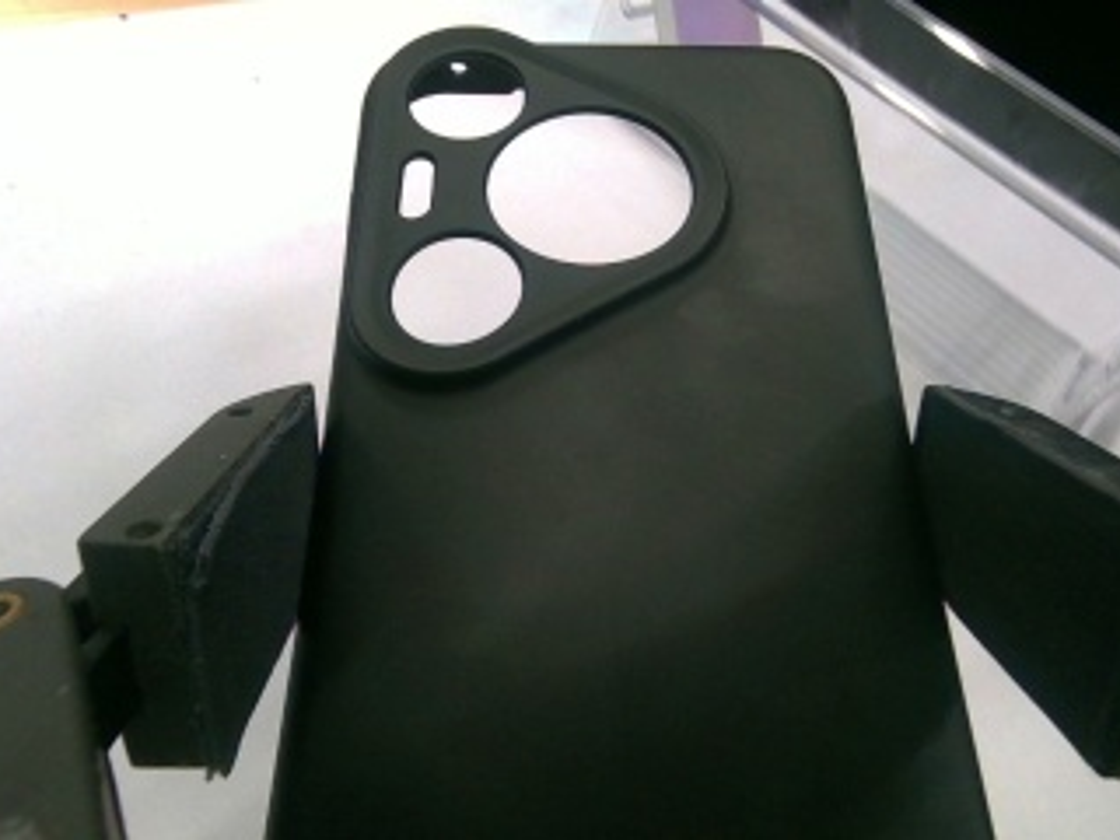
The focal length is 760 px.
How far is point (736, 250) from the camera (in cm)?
9.4
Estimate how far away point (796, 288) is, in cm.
9.1
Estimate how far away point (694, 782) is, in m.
0.074
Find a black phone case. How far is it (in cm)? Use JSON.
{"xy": [624, 652], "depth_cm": 7.6}
